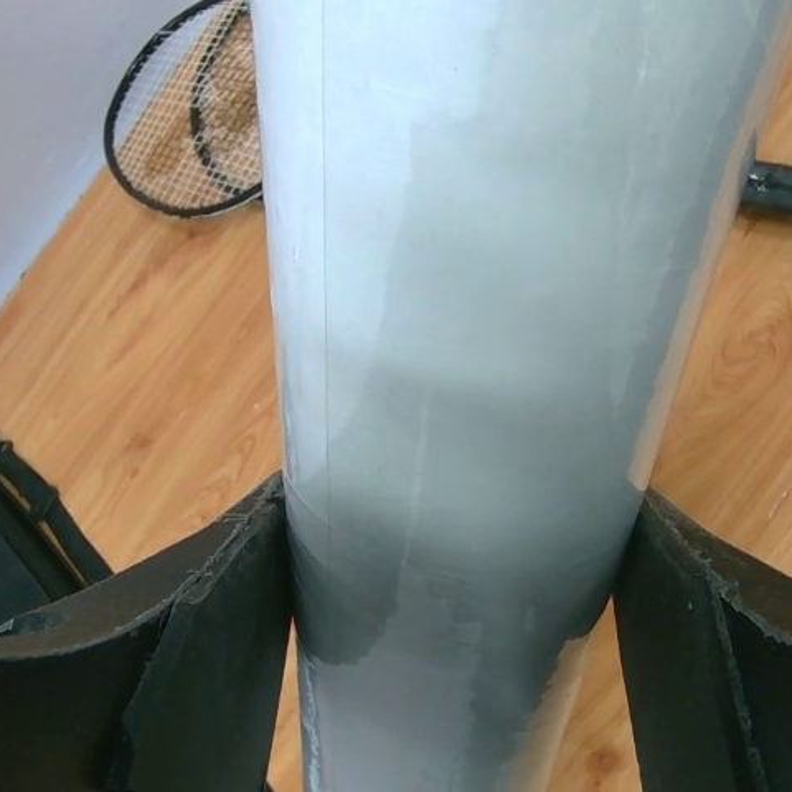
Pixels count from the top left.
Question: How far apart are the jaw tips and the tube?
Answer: Around 0.09 metres.

